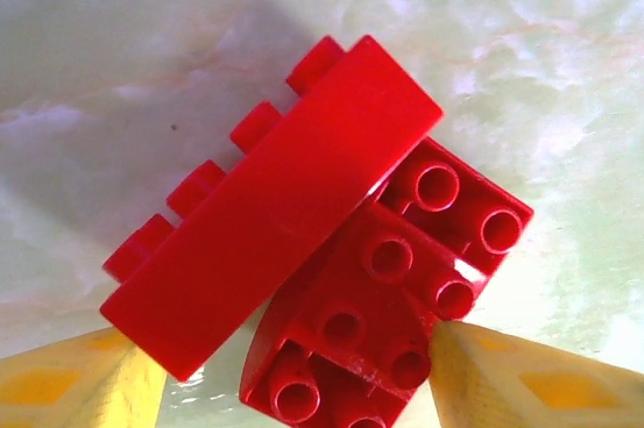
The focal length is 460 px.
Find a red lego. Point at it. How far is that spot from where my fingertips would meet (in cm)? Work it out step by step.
Where the fingertips would meet: at (297, 314), depth ≈ 9.5 cm
Red lego: at (257, 219), depth ≈ 7.6 cm
Ahead = object depth - fingertip depth = 7.6 - 9.5 = -1.9 cm
Right of the fingertips ≈ -0.7 cm
Down from the fingertips ≈ -2.2 cm
Total distance = sqrt(ahead^2 + right^2 + down^2) = sqrt((-1.9)^2 + (-0.7)^2 + (-2.2)^2) = 3.0 cm
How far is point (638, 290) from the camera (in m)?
0.118
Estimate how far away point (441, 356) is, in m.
0.087
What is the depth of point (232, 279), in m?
0.076
